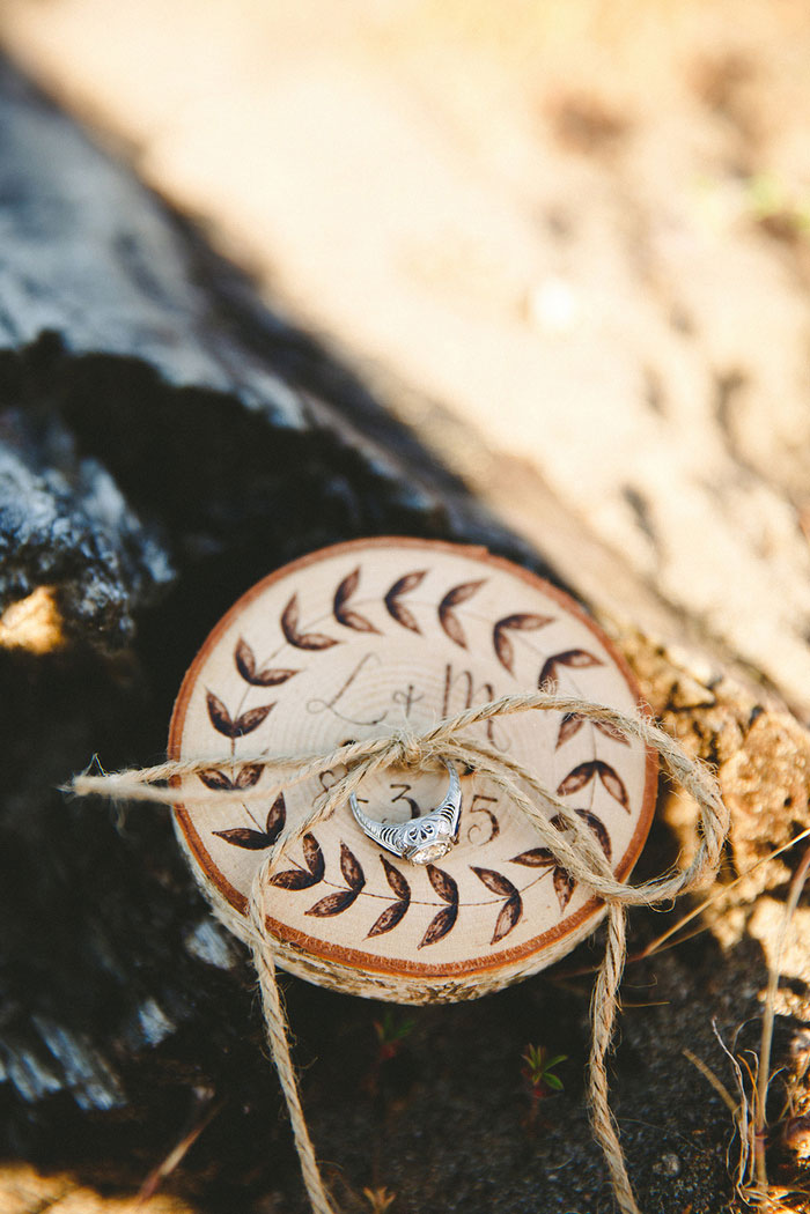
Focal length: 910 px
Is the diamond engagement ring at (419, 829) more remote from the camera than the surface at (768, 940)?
No
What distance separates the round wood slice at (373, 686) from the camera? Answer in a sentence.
The depth of the round wood slice at (373, 686) is 182 mm.
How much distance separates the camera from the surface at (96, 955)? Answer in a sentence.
In camera coordinates, the surface at (96, 955) has a depth of 182 mm.
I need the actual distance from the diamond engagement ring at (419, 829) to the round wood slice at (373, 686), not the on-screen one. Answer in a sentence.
Taking depth into account, the diamond engagement ring at (419, 829) and the round wood slice at (373, 686) are 33 mm apart.
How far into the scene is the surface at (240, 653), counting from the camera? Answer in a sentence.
The range from the camera to the surface at (240, 653) is 182 mm.
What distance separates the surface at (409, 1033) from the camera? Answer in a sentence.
Seen from the camera, the surface at (409, 1033) lies at a depth of 185 mm.
